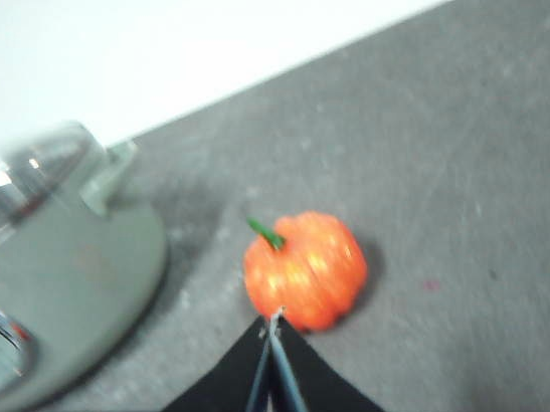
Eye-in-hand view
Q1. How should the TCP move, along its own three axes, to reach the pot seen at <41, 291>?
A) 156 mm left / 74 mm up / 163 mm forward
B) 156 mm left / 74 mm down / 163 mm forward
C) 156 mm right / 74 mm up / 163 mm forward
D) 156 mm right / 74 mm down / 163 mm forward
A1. B) 156 mm left / 74 mm down / 163 mm forward

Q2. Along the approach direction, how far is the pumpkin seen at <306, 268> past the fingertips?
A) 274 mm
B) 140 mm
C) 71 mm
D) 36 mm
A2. B) 140 mm

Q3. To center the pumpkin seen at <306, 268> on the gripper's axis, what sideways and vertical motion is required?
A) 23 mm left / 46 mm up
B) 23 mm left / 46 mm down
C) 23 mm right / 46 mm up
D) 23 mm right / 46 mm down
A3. D) 23 mm right / 46 mm down

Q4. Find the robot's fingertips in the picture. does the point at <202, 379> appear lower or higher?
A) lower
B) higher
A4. A) lower

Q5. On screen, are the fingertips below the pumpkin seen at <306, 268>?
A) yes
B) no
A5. A) yes

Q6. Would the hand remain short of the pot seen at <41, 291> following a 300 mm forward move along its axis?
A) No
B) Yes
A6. A) No

